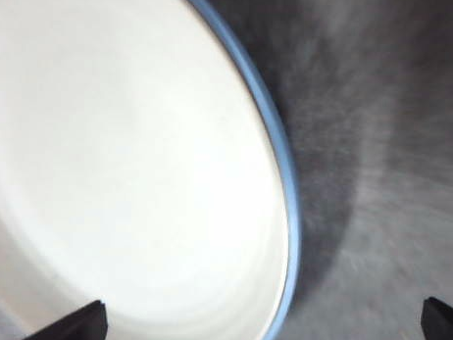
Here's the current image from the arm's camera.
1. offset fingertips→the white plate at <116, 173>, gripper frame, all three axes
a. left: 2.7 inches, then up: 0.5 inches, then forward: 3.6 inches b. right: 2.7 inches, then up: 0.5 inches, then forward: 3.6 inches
a. left: 2.7 inches, then up: 0.5 inches, then forward: 3.6 inches
